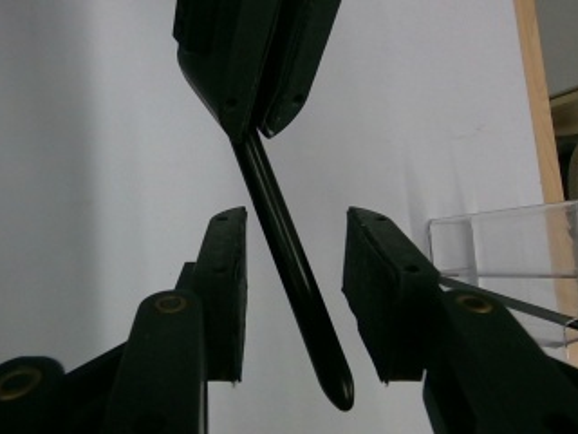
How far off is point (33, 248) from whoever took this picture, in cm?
Close to 16.5 centimetres.
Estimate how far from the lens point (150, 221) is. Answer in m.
0.196 metres.
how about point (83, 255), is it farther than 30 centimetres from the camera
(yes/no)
no
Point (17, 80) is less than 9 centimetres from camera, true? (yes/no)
no
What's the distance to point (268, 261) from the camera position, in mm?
Somewhere near 231 millimetres.
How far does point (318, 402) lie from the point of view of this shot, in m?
0.240 metres from the camera.
